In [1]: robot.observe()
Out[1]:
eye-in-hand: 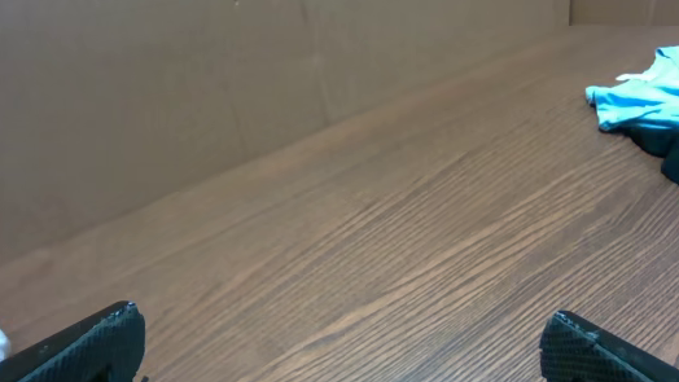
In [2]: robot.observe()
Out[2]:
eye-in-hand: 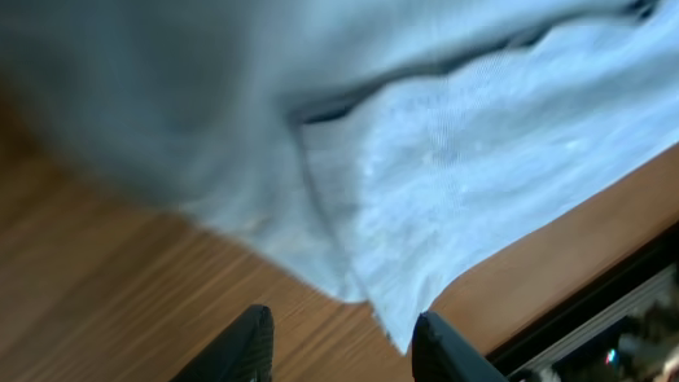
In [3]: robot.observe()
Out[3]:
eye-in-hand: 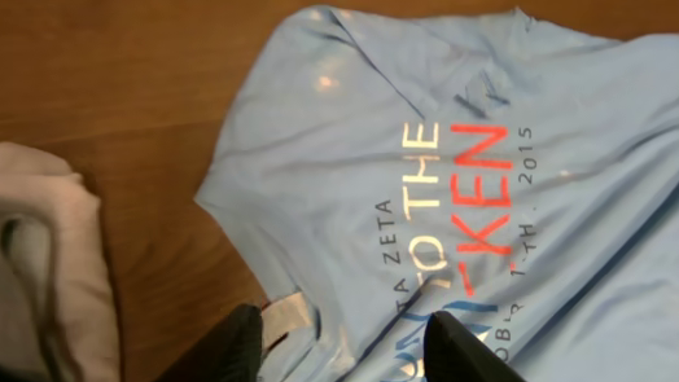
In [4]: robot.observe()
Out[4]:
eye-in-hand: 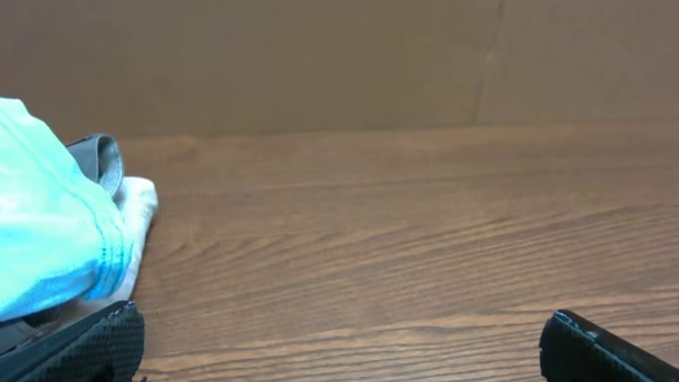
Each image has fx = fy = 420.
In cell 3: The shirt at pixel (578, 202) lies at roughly 40.8cm from the camera.
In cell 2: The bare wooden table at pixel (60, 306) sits 11.9cm from the camera.
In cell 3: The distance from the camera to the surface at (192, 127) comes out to 34.4cm.
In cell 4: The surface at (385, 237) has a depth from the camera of 41.3cm.
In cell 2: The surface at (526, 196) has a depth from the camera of 18.0cm.
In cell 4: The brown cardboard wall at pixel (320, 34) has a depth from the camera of 54.8cm.
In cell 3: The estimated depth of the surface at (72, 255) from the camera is 29.7cm.
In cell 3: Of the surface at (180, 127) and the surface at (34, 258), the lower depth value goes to the surface at (34, 258).
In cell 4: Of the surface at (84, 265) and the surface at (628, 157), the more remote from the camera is the surface at (628, 157).
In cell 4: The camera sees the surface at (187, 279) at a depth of 35.2cm.
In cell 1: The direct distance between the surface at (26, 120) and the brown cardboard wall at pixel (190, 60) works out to 19.7cm.
